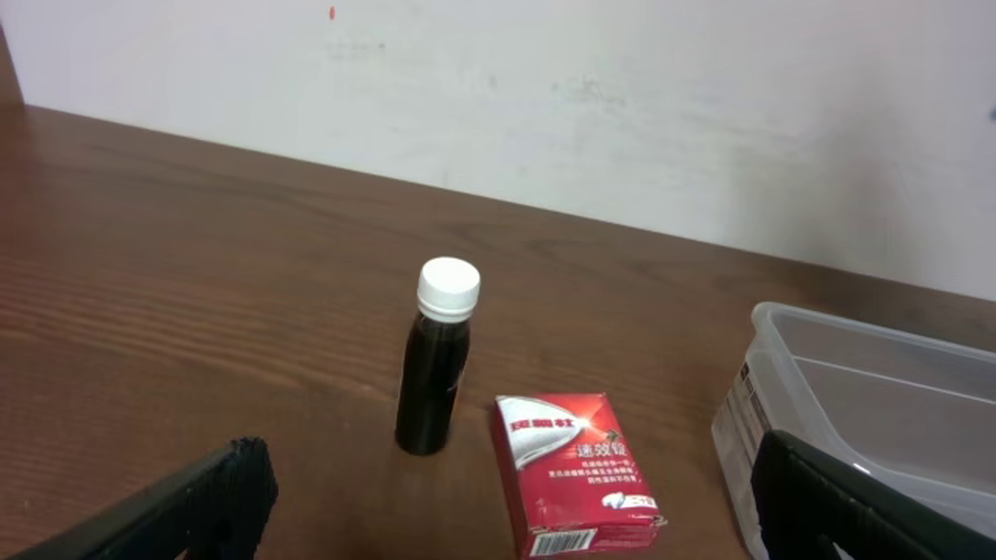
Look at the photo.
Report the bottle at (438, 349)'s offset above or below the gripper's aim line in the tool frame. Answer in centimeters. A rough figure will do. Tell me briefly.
The gripper should go 7 cm down.
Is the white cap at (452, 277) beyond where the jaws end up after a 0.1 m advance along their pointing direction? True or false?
True
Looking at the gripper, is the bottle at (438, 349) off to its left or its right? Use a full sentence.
Aligning the TCP with the bottle at (438, 349) requires a shift to the left.
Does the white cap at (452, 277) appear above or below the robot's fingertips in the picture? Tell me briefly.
The white cap at (452, 277) appears above the robot's fingertips in the picture.
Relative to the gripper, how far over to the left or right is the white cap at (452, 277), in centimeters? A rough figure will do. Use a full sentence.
Lining my fingers up with the white cap at (452, 277) takes a sideways move of 2 cm to the left.
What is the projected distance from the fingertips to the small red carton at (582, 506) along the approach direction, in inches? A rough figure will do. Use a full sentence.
In the gripper's forward direction, the gap from the tips to the small red carton at (582, 506) measures 4 in.
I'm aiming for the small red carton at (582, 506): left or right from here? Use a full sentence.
The side of the gripper that the small red carton at (582, 506) is on is the right.
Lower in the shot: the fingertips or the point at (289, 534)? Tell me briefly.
The point at (289, 534) is lower in the shot.
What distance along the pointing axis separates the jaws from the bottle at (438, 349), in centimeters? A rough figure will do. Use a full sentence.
The forward distance from the fingertips along the gripper's pointing direction to the bottle at (438, 349) is 14 cm.
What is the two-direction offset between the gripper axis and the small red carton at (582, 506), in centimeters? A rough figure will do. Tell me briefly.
Shift 4 cm to the right and 13 cm down.
